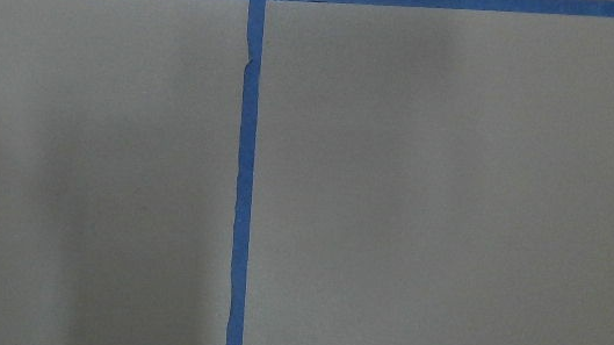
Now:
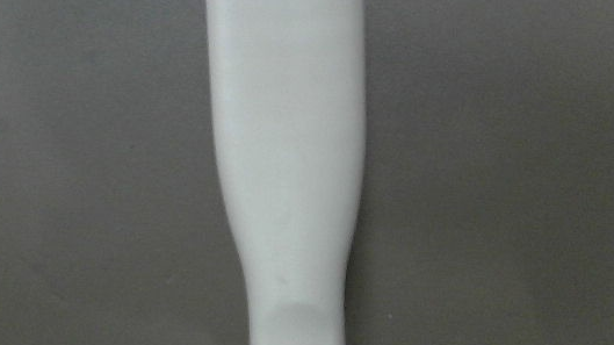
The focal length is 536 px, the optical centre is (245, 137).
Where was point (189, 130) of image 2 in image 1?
out of view
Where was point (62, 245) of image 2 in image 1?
out of view
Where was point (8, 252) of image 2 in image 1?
out of view
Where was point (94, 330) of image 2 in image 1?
out of view
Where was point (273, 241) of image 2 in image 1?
out of view
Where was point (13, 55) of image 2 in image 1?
out of view
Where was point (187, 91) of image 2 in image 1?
out of view
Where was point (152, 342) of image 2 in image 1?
out of view
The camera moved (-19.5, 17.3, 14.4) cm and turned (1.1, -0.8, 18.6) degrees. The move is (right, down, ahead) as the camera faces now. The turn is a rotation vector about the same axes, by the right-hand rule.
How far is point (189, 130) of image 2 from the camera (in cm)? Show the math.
Match in image 1: out of view, so can't triangulate
Estimated depth ~ 20.6 cm
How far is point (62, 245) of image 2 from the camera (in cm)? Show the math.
Match in image 1: out of view, so can't triangulate
Estimated depth ~ 21.1 cm
